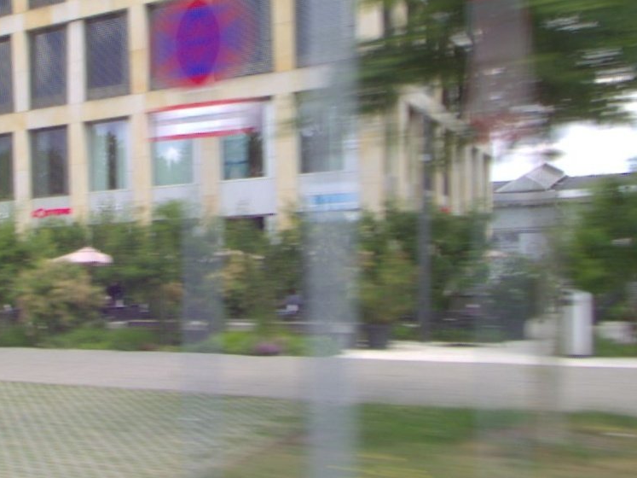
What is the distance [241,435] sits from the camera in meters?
8.50

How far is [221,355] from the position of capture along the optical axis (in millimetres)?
16094

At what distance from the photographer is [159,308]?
1737 centimetres

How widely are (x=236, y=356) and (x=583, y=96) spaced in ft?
30.9

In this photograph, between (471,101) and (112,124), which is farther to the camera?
(112,124)

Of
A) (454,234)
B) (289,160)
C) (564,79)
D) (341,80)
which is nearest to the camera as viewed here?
(341,80)

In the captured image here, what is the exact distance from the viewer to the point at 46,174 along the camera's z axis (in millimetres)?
31693

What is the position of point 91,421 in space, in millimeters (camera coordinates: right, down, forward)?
(-2593, 2010, 9258)

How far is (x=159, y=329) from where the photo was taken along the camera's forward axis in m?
17.7

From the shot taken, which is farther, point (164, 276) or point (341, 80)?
point (164, 276)

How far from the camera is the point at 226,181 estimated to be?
28.8 metres

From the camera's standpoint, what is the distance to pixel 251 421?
9325 mm

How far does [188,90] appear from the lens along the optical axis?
205 inches

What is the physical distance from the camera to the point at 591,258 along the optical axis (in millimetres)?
16657

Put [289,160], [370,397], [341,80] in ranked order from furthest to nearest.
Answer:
1. [289,160]
2. [370,397]
3. [341,80]

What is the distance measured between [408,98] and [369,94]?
0.43 metres

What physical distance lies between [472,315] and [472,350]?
439 centimetres

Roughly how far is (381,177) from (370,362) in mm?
12625

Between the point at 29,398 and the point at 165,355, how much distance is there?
5371 millimetres

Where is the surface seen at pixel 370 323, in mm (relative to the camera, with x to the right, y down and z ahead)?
(1043, 1748, 18535)

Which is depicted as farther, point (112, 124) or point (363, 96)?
point (112, 124)

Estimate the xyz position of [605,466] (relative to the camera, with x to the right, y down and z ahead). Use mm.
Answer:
(2306, 1819, 7436)

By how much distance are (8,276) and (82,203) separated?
12268mm
